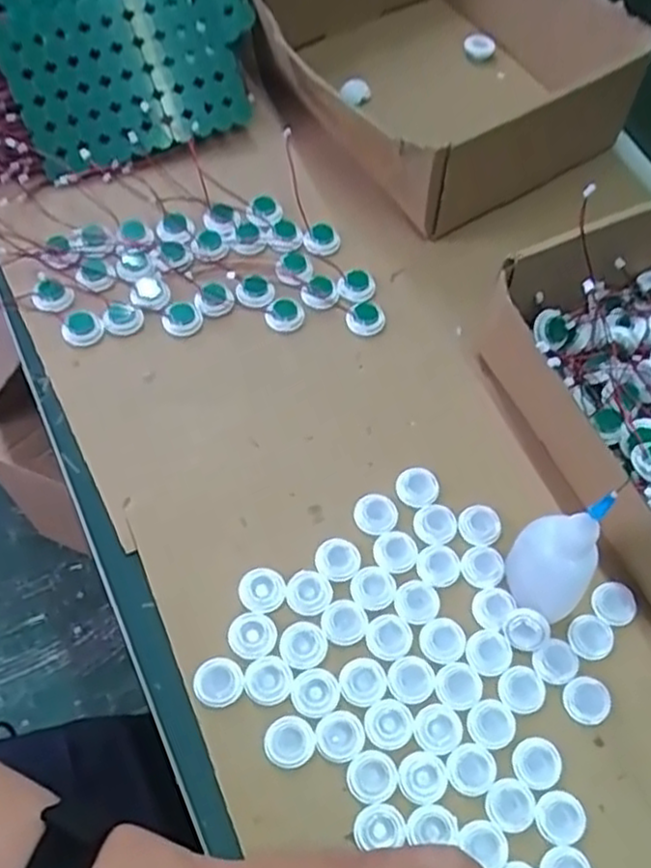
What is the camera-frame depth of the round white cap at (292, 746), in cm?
33.9
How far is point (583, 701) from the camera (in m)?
0.355
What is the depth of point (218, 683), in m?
0.346
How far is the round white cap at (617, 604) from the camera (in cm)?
38.0
